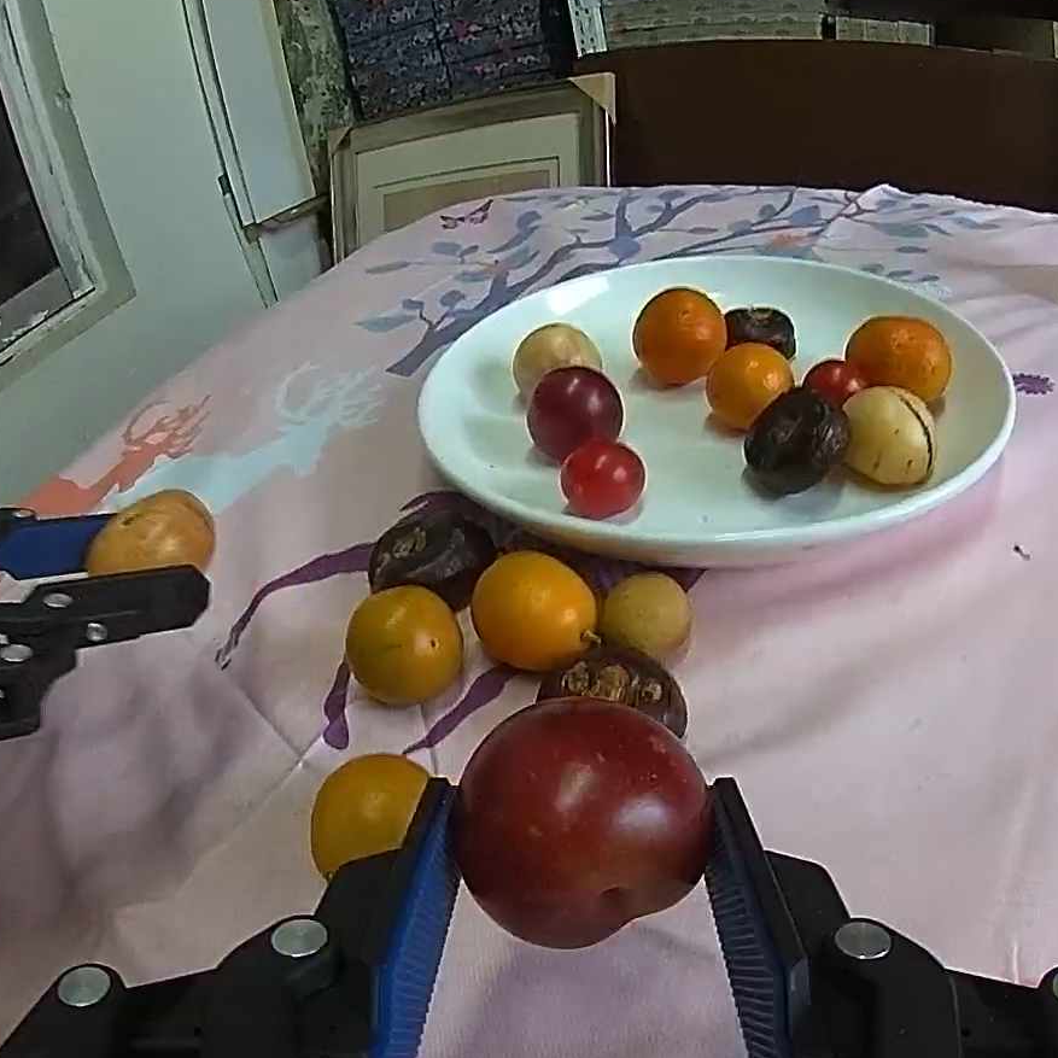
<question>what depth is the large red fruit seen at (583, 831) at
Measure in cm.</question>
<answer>10.1cm</answer>
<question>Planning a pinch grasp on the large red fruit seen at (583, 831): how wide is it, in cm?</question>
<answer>3.9cm</answer>
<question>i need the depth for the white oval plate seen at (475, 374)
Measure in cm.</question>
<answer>34.4cm</answer>
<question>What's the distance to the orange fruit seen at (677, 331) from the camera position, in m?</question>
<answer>0.316m</answer>
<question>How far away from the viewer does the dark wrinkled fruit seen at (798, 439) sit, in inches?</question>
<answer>9.8in</answer>
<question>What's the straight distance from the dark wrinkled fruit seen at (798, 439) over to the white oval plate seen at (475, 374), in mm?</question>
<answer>168mm</answer>
